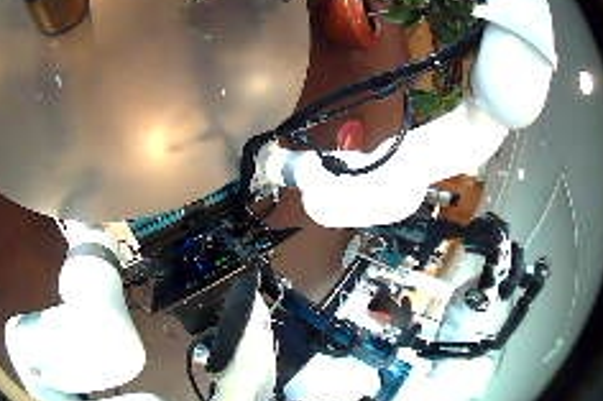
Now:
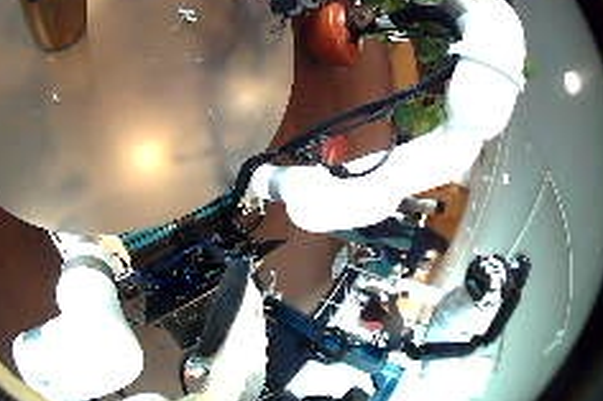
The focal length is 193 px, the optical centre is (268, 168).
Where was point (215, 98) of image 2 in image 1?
[226, 78]
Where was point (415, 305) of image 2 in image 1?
[424, 297]
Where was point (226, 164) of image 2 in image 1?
[236, 147]
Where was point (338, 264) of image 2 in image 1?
[349, 252]
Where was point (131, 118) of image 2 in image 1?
[136, 99]
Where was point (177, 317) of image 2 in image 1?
[186, 305]
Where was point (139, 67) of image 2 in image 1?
[144, 46]
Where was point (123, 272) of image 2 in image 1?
[131, 259]
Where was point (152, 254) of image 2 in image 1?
[160, 240]
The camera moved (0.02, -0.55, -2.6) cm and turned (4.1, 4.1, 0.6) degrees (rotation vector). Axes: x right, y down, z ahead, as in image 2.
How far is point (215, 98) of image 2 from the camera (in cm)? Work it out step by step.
Match in image 1: (226, 78)
Lens distortion: too large to triangulate
Depth by eye ≈ 40.3 cm
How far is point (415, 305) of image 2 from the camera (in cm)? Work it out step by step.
Match in image 1: (424, 297)
Lens distortion: too large to triangulate
Depth by eye ≈ 260.1 cm
